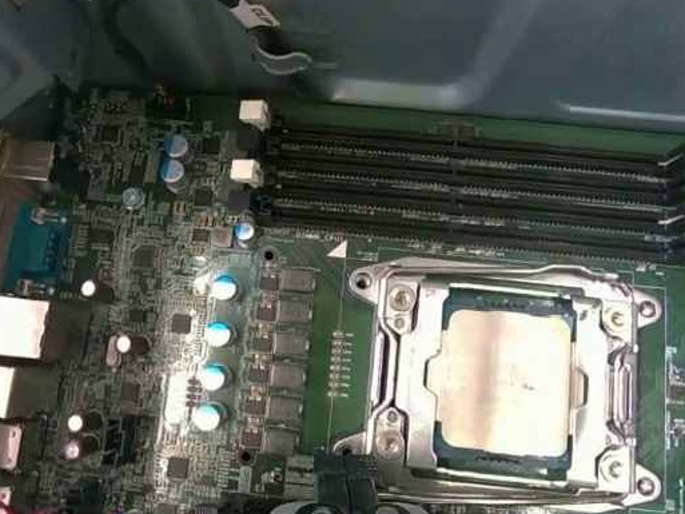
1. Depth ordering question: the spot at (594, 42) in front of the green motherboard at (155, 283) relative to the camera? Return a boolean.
True
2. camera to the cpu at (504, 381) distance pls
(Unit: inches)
7 in
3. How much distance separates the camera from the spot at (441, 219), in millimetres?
183 mm
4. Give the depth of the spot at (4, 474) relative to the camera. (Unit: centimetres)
15 cm
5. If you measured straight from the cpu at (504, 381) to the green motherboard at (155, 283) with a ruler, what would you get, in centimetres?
12 cm
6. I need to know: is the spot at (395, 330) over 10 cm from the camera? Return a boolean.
True
